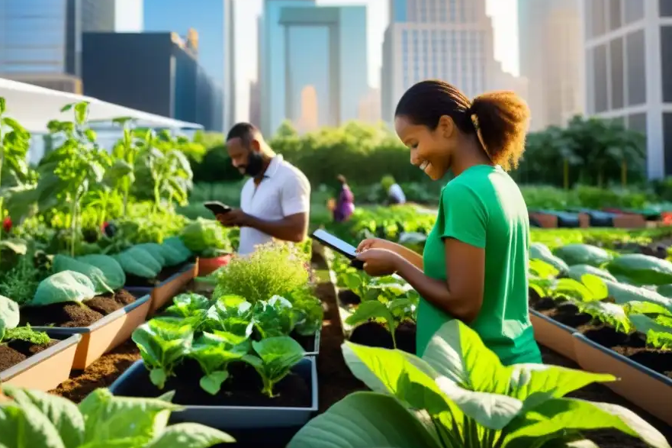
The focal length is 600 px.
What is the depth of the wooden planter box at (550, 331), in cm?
315.2
